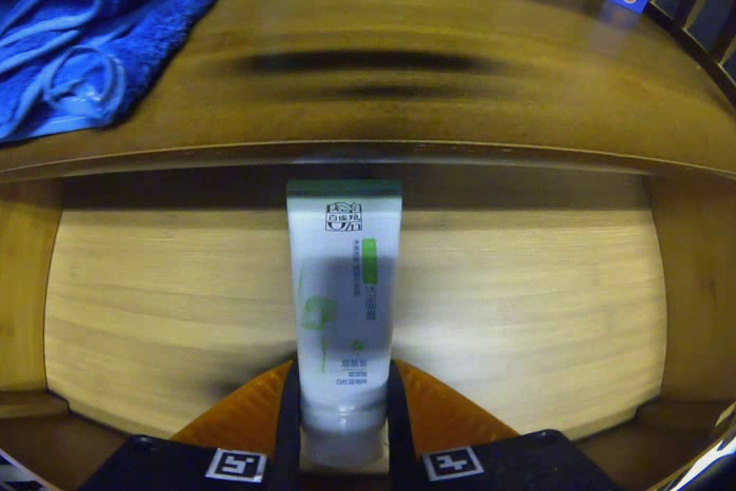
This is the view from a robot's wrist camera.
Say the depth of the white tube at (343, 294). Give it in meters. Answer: Its depth is about 0.107 m.
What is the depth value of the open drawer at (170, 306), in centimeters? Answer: That's 20.0 cm.
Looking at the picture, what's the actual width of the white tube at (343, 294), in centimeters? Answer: Something like 3.2 cm.
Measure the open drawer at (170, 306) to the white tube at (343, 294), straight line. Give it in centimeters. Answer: It comes to 15.2 cm.
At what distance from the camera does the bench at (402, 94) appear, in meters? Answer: Maybe 0.094 m.
